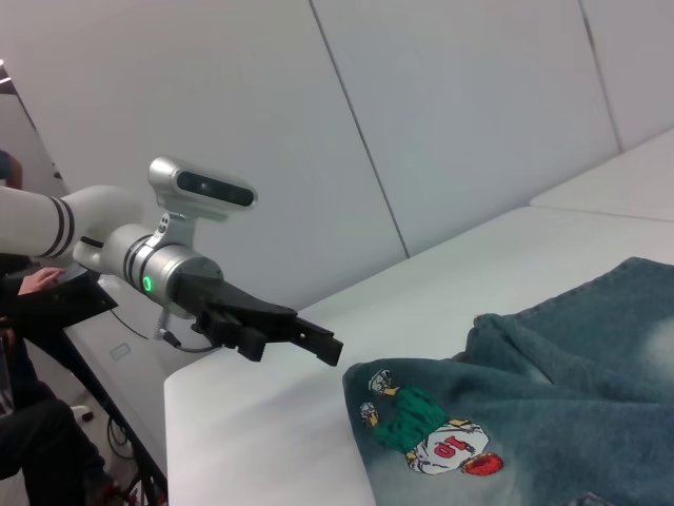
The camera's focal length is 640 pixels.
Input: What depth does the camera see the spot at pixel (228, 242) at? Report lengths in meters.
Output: 0.894 meters.
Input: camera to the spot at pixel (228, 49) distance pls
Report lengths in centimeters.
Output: 84.3 centimeters.
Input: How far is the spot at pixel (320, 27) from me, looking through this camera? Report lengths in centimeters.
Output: 86.8 centimeters.
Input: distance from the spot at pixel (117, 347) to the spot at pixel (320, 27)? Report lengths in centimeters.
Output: 115.5 centimeters.
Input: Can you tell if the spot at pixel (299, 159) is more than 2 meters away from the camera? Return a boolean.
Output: False
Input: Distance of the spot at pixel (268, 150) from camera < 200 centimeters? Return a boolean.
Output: True
